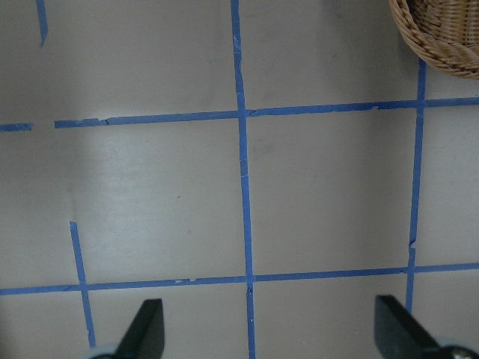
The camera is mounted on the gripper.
Relative to the end effector, the basket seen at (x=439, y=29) falls on the right.
For the fingertips to be even with the basket, the arm must advance 291 millimetres.
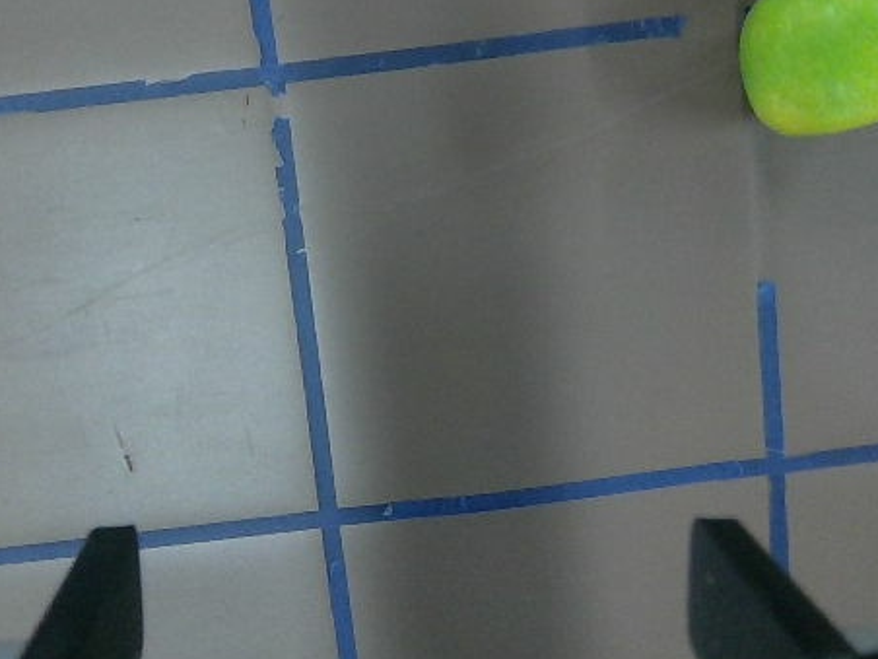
Relative to the end effector, the green apple falls on the right.
For the fingertips to be even with the green apple, the arm must advance 234 millimetres.
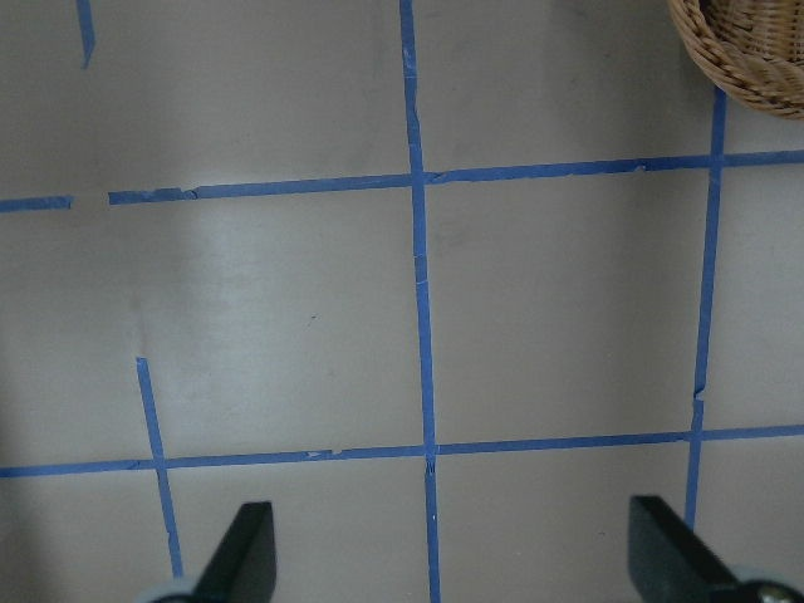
Relative to the end effector, the basket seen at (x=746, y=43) falls on the right.
For the fingertips to be even with the basket, the arm must advance 292 millimetres.
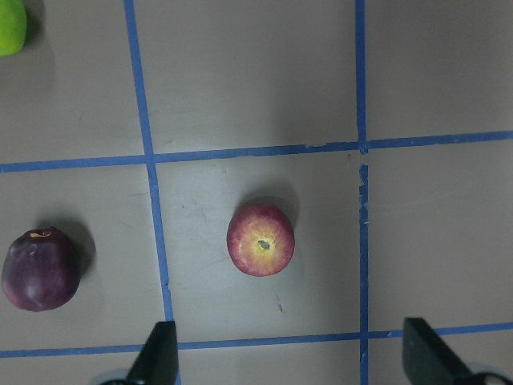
Relative to the end effector, the green apple seen at (x=13, y=16) falls on the left.
For the fingertips to be even with the green apple seen at (x=13, y=16), the arm must advance 207 millimetres.
